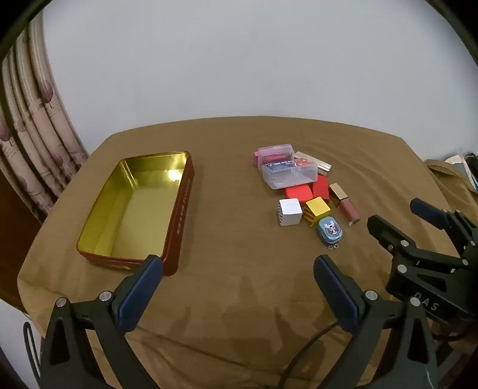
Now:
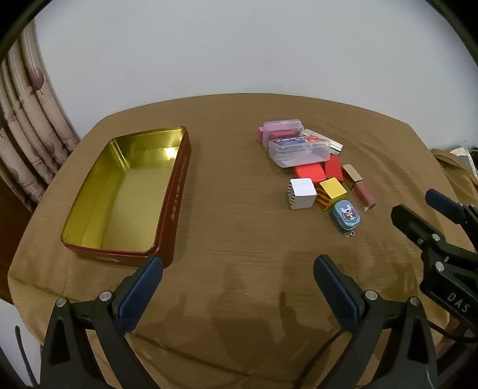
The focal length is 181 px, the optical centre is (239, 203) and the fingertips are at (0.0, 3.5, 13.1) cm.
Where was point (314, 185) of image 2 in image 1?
[300, 204]
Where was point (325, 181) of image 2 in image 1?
[311, 200]
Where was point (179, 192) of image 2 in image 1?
[184, 210]
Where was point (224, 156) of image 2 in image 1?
[223, 179]
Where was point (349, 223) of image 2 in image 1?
[331, 237]
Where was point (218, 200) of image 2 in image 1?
[218, 219]
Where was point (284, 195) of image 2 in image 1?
[275, 213]
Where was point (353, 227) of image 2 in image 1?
[336, 241]
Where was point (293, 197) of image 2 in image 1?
[281, 215]
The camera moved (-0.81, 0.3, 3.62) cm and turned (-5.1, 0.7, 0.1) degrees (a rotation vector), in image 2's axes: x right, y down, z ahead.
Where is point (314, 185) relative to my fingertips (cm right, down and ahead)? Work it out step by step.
In image 1: (300, 204)
Lens distortion: too large to triangulate
Depth ≈ 24.8 cm
Right of the camera ≈ 11.0 cm
Down from the camera ≈ -2.7 cm
Offset = (right, down, depth) − fingertips = (11.0, -2.7, 24.8) − (0.0, 3.5, 13.1) = (11.0, -6.2, 11.7) cm
Would the fingertips close on that exact spot? no
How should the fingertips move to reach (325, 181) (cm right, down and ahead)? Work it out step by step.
In image 1: (311, 200)
Lens distortion: too large to triangulate
Depth ≈ 22.9 cm
Right of the camera ≈ 11.9 cm
Down from the camera ≈ -3.0 cm
Offset = (right, down, depth) − fingertips = (11.9, -3.0, 22.9) − (0.0, 3.5, 13.1) = (11.9, -6.5, 9.8) cm
Would the fingertips close on that exact spot? no
